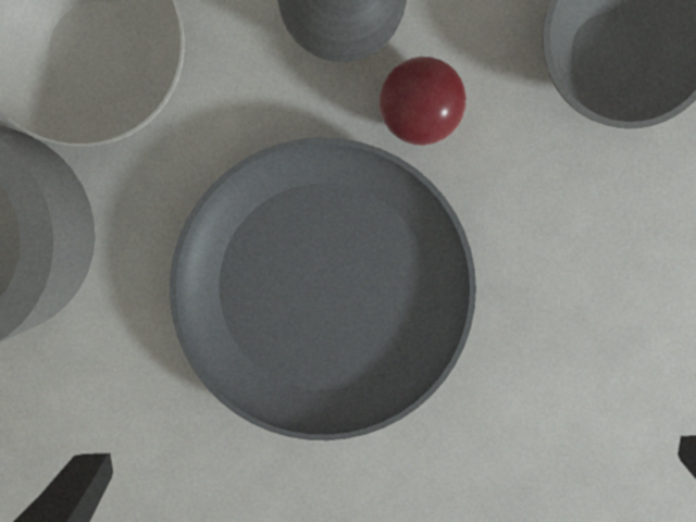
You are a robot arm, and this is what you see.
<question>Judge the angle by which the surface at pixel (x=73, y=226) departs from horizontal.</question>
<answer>90 degrees</answer>
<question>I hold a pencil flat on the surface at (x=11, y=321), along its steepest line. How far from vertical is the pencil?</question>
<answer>89 degrees</answer>
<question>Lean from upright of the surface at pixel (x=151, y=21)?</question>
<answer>50 degrees</answer>
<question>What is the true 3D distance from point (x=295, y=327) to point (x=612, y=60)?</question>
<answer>8 inches</answer>
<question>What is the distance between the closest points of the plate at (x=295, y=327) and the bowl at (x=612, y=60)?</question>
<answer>3 inches</answer>
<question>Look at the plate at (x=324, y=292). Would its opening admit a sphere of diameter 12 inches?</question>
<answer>Nope</answer>
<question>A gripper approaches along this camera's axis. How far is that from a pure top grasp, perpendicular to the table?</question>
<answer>6 degrees</answer>
